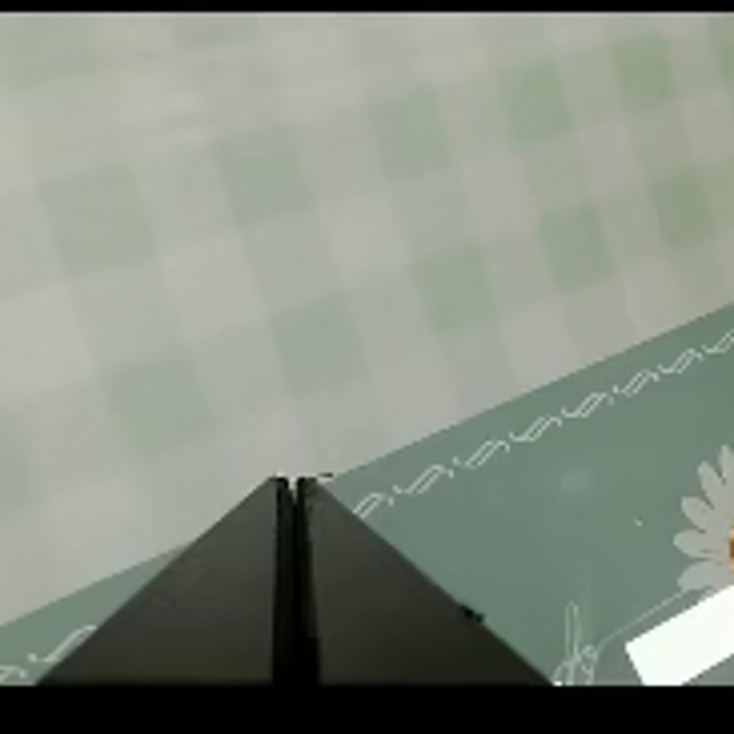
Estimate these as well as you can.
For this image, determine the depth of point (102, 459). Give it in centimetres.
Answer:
37.9 centimetres from the camera.
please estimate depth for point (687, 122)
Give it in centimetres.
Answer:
Looks like 54.0 centimetres.
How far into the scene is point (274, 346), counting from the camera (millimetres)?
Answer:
417 millimetres.
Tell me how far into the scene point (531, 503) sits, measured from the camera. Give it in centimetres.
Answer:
Around 47.7 centimetres.
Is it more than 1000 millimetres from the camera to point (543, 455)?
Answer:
no
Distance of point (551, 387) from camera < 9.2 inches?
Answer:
no
